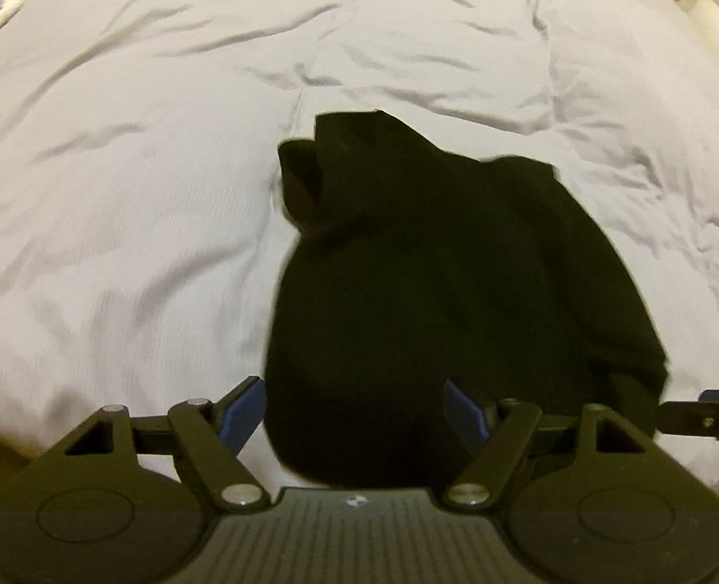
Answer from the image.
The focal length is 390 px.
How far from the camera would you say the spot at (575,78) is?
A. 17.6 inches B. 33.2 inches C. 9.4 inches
A. 17.6 inches
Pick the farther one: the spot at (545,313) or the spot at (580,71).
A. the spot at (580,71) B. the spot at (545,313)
A. the spot at (580,71)
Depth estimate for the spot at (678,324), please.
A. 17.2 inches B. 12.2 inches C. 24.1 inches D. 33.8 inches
B. 12.2 inches
